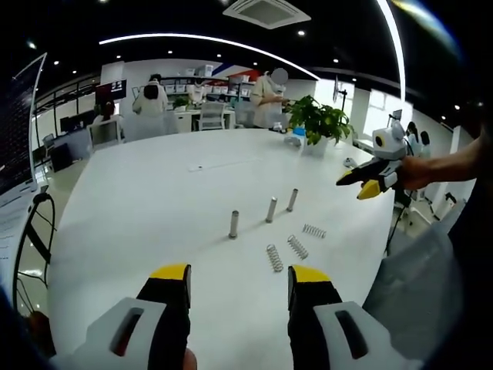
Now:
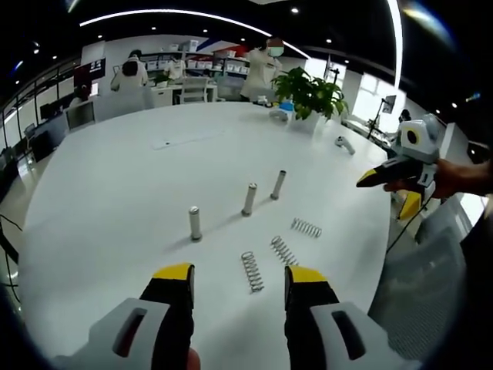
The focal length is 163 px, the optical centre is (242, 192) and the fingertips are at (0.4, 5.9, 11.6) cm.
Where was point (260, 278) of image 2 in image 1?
[280, 263]
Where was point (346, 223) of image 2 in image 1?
[347, 227]
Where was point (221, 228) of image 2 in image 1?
[250, 231]
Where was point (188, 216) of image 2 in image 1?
[230, 217]
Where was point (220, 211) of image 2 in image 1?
[249, 218]
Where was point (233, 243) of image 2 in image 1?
[259, 241]
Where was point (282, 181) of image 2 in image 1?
[295, 197]
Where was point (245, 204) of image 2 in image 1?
[268, 213]
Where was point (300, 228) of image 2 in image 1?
[309, 231]
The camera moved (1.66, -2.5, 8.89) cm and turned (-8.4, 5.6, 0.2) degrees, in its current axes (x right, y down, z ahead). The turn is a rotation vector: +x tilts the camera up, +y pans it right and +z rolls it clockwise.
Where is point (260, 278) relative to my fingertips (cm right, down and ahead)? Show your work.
Match in image 1: (280, 263)
Lens distortion: small
Without the rotation = (280, 263) rotated by (8.4, -5.6, -0.2) degrees = (262, 235)
Parallax in y = 235 - 278 = -43 px
Pixels from centre = 235 - 192 = 43 px
Depth = (focal length * move down - pixels from centre * move ahead) / parallax = (163 * (-2.5) - 43 * 8.89) / (-43) = (-407.5 - 382.27) / (-43) = -789.77 / (-43) = 18.4 cm
Right of the camera: about 2.3 cm
Down from the camera: about 10.8 cm
Offset = (right, down, depth) - fingertips = (2.3, 10.8, 18.4) - (0.4, 5.9, 11.6) = (1.9, 4.9, 6.8) cm
Between the fingers? no
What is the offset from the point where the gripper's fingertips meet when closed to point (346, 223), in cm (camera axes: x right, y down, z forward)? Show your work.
Match in image 1: (347, 227)
Lens distortion: too large to triangulate
Depth: about 28.1 cm
Right of the camera: about 21.3 cm
Down from the camera: about 6.4 cm
Offset = (right, down, depth) - fingertips = (21.3, 6.4, 28.1) - (0.4, 5.9, 11.6) = (20.9, 0.5, 16.5) cm
Between the fingers? no
